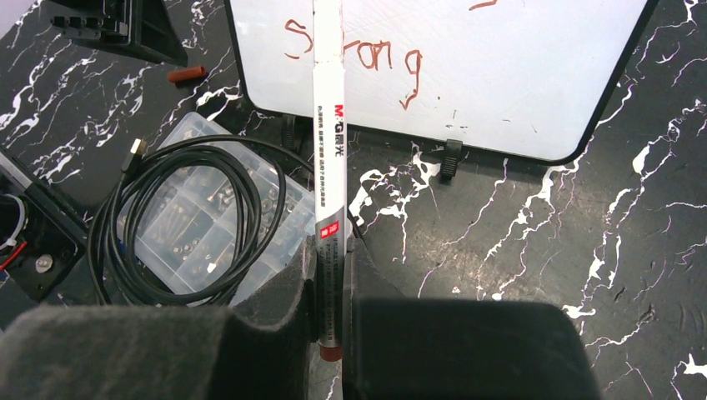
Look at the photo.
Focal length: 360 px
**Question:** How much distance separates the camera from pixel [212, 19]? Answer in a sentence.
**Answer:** The scene depth at pixel [212, 19] is 43.6cm.

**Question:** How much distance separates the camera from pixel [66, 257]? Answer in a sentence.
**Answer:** The scene depth at pixel [66, 257] is 37.3cm.

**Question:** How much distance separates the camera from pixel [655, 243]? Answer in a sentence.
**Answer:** The scene depth at pixel [655, 243] is 27.8cm.

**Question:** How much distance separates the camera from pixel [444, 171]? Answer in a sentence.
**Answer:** The scene depth at pixel [444, 171] is 30.5cm.

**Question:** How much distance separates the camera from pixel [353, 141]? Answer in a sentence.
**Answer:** The scene depth at pixel [353, 141] is 35.3cm.

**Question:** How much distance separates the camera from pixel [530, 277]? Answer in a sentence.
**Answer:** The scene depth at pixel [530, 277] is 28.8cm.

